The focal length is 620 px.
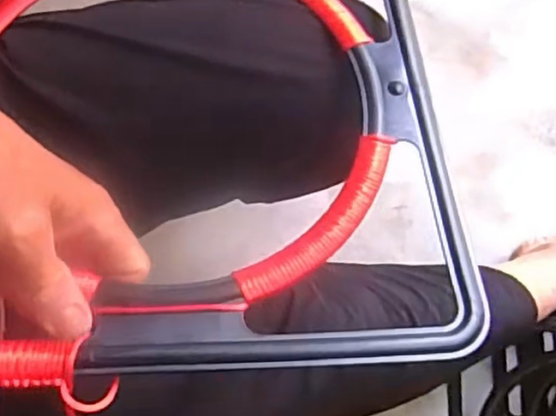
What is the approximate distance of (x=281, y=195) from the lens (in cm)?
47.7

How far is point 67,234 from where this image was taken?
0.958 feet

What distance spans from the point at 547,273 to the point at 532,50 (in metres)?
0.338

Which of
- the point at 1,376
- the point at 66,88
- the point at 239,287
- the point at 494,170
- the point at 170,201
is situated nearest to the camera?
the point at 1,376

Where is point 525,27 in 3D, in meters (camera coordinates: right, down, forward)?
(0.339, -0.251, 0.887)

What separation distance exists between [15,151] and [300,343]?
0.545 feet

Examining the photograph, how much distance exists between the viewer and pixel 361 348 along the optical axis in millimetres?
319

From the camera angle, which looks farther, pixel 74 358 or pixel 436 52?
pixel 436 52

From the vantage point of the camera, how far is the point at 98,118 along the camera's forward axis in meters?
0.378

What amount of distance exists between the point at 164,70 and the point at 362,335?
0.195 metres

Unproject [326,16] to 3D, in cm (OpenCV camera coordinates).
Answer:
(3.1, -12.4, 40.1)

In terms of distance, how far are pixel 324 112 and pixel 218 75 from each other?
0.250 feet

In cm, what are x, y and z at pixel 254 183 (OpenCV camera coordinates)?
(-1.8, -1.8, 45.4)

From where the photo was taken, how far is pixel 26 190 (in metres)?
0.272

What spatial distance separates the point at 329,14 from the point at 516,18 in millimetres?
588

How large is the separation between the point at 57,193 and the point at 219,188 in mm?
179

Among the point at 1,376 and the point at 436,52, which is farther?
the point at 436,52

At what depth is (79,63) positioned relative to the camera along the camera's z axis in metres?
0.375

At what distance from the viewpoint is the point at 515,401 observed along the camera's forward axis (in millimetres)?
783

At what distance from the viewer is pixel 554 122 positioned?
0.878 metres

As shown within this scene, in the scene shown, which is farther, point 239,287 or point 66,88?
point 66,88

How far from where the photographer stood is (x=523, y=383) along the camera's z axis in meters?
0.769

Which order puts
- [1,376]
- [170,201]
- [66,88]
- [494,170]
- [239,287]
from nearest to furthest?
[1,376] < [239,287] < [66,88] < [170,201] < [494,170]
